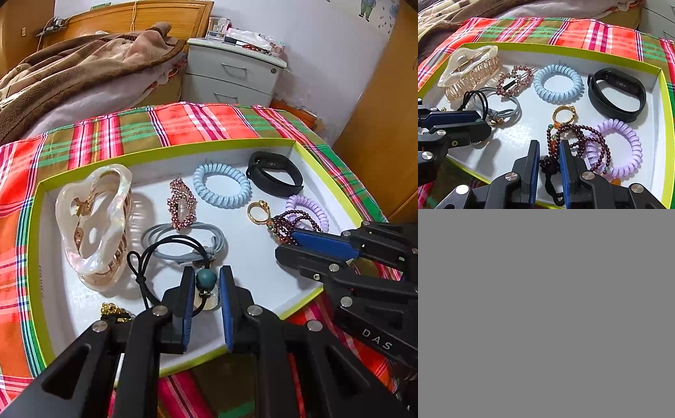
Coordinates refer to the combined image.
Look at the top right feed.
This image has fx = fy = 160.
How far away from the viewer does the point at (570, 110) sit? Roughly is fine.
About 16 centimetres.

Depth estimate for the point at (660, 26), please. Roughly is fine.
I'd estimate 55 centimetres.

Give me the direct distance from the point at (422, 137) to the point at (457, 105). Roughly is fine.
10 centimetres

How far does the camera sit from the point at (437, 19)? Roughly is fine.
It's about 57 centimetres away.

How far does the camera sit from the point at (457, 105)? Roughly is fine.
It's about 17 centimetres away.

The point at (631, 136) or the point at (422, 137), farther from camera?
Looks like the point at (631, 136).

